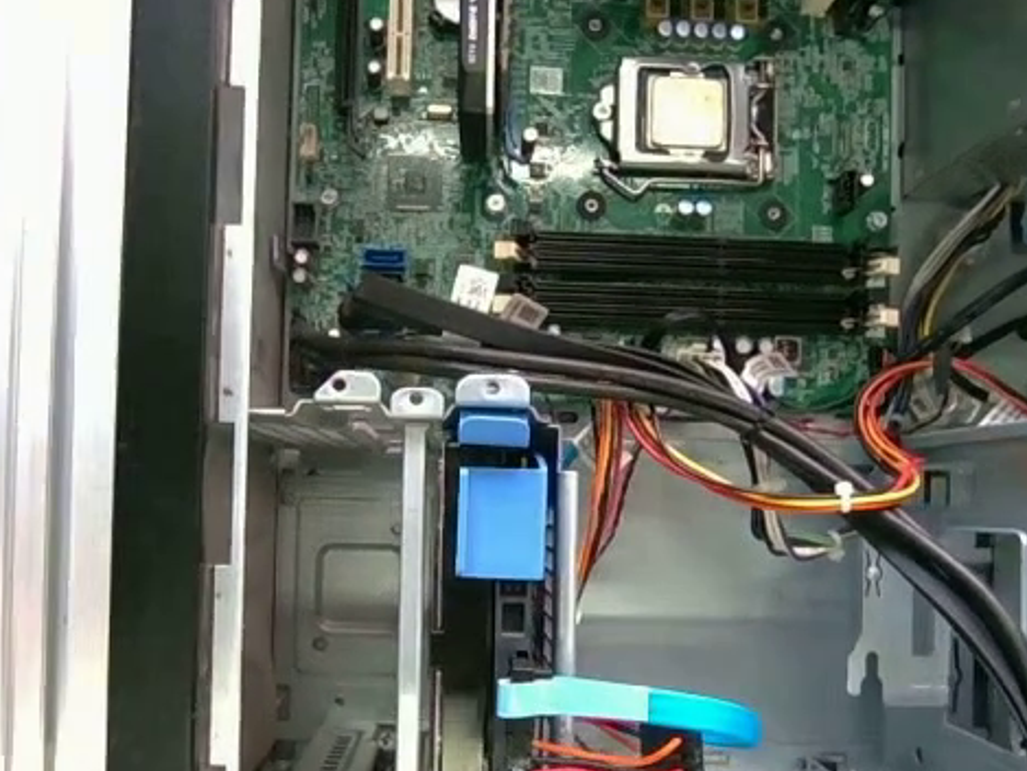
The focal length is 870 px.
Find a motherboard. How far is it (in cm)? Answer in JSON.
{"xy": [598, 141], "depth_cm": 35.1}
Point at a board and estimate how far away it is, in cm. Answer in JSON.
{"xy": [386, 180], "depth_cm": 34.6}
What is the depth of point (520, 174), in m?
0.349
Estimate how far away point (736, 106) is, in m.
0.349
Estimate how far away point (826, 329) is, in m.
0.348
